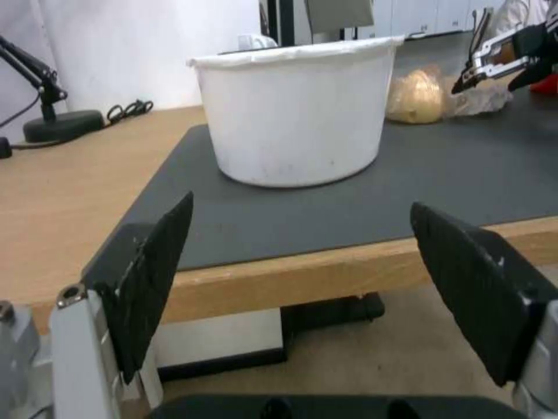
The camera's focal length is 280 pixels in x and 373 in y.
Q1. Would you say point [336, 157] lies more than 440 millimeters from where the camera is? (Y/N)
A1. N

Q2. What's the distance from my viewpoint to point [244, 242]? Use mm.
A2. 202 millimeters

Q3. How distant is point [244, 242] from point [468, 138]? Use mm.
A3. 298 millimeters

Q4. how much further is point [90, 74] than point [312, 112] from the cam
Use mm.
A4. 551 millimeters

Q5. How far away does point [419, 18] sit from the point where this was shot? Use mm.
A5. 2875 millimeters

